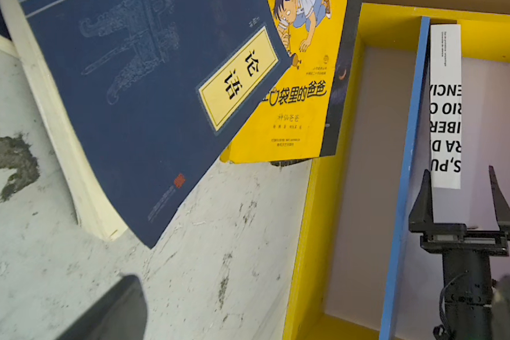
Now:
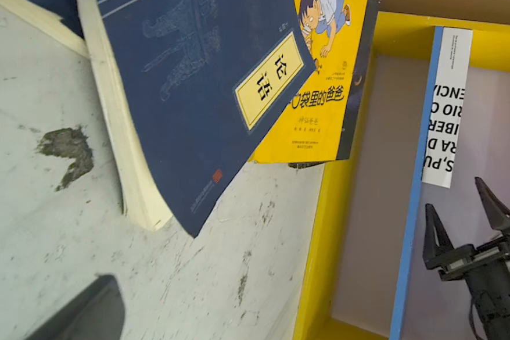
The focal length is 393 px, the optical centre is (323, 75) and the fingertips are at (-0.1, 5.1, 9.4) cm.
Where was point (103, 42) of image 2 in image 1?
[31, 43]
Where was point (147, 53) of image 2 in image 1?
[88, 54]
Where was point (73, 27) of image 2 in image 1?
out of view
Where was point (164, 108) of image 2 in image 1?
[113, 112]
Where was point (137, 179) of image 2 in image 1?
[86, 188]
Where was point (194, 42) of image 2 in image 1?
[146, 41]
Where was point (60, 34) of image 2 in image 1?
out of view
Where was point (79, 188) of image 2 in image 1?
[23, 199]
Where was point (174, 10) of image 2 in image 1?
[119, 6]
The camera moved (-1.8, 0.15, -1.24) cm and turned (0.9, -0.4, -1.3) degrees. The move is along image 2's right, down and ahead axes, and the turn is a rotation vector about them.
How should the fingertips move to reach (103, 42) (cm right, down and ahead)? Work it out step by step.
In image 1: (31, 43)
Lens distortion: small
Without the rotation = (31, 43) rotated by (-0.9, 0.4, 1.3) degrees = (36, 43)
Shift in x = 36 − 103 = -67 px
Pixels from centre = 36 − 323 = -287 px
Depth = (focal length × move right − pixels from centre × move ahead) / shift = (393 × (-1.8) − (-287) × (-1.24)) / (-67) = (-707.4 − 355.88) / (-67) = -1063.28 / (-67) = 15.9 cm
Right of the camera = (x − centre x) × depth / focal length = (103 − 323) × 15.9 / 393 = -8.9 cm
Down from the camera = (y − centre y) × depth / focal length = (42 − 75) × 15.9 / 393 = -1.3 cm
Offset = (right, down, depth) − fingertips = (-8.9, -1.3, 15.9) − (-0.1, 5.1, 9.4) = (-8.8, -6.4, 6.5) cm
Would the fingertips close on that exact spot? no
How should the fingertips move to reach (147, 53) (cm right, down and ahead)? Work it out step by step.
In image 1: (88, 54)
Lens distortion: small
Without the rotation = (88, 54) rotated by (-0.9, 0.4, 1.3) degrees = (92, 55)
Shift in x = 92 − 147 = -55 px
Pixels from centre = 92 − 323 = -231 px
Depth = (focal length × move right − pixels from centre × move ahead) / shift = (393 × (-1.8) − (-231) × (-1.24)) / (-55) = (-707.4 − 286.44) / (-55) = -993.84 / (-55) = 18.1 cm
Right of the camera = (x − centre x) × depth / focal length = (147 − 323) × 18.1 / 393 = -8.1 cm
Down from the camera = (y − centre y) × depth / focal length = (53 − 75) × 18.1 / 393 = -1.0 cm
Offset = (right, down, depth) − fingertips = (-8.1, -1.0, 18.1) − (-0.1, 5.1, 9.4) = (-8.0, -6.1, 8.7) cm
Would the fingertips close on that exact spot? no
